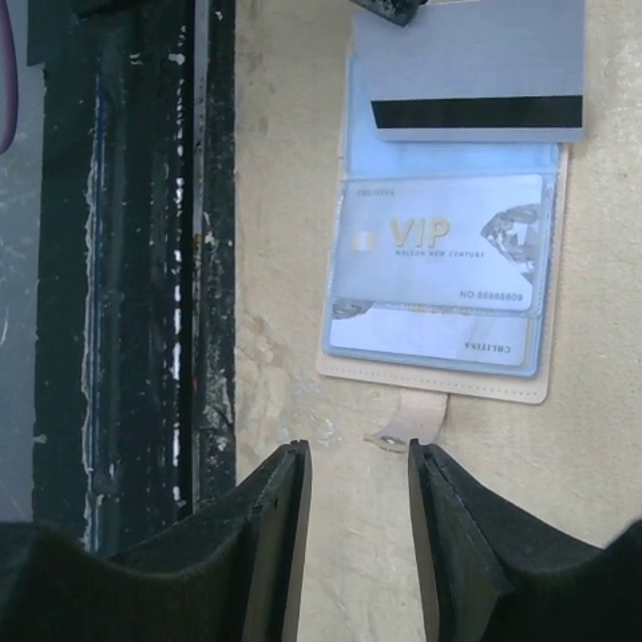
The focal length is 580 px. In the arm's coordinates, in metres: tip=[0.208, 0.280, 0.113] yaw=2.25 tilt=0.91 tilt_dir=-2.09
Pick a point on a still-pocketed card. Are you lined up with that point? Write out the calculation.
Still-pocketed card: pixel (442, 237)
Spot straight below the gripper: (466, 395)
Gap right in the image ≈ -0.008 m
Gap up in the image ≈ 0.065 m
Image right, in the arm's axes = (cos(yaw), sin(yaw)) = (cos(2.25), sin(2.25)) = (-0.628, 0.778)
Image up, in the arm's axes = (-sin(yaw), cos(yaw)) = (-0.778, -0.628)
Move = gap right × image right + gap up × image up = -0.008 × (-0.628, 0.778) + 0.065 × (-0.778, -0.628) = (-0.046, -0.047) m
Target = tip + move = (0.208, 0.280) + (-0.046, -0.047) = (0.162, 0.233) m
Length of the move = √((-0.046)² + (-0.047)²) = 0.066 m
Lined up (within 0.02 m)? 0.066 ≥ 0.02, so no
